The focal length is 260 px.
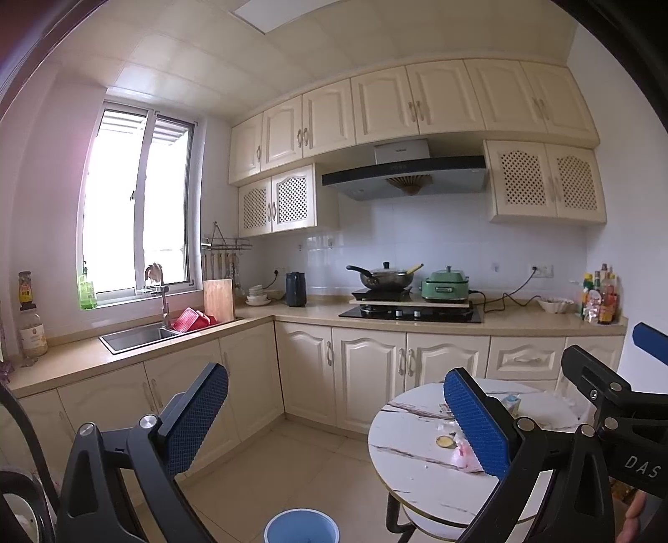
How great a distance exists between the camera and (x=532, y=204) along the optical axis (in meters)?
1.02

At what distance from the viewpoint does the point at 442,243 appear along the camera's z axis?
5.107ft

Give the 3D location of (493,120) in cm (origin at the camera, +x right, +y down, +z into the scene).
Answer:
(80.4, -86.1, 95.9)

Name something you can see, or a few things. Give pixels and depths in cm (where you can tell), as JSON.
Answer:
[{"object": "table", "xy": [409, 455], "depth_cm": 39.7}, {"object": "bin", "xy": [301, 527]}]

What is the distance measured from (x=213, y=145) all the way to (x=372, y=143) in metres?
1.30

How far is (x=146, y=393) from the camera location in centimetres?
88.1

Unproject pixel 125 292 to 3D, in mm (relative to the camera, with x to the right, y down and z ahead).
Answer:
(-1313, 14, 1290)

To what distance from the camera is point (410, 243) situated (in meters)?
1.66

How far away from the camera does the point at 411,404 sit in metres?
0.57

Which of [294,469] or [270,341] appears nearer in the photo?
[294,469]

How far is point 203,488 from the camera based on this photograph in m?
0.95

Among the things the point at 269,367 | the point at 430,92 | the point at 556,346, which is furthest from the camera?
the point at 269,367

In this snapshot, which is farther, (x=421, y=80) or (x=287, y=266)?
(x=287, y=266)

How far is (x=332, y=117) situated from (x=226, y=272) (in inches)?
53.43

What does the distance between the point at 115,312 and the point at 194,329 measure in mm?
530

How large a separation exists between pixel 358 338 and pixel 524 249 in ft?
3.76

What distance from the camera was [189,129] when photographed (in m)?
1.64

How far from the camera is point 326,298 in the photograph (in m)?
1.95
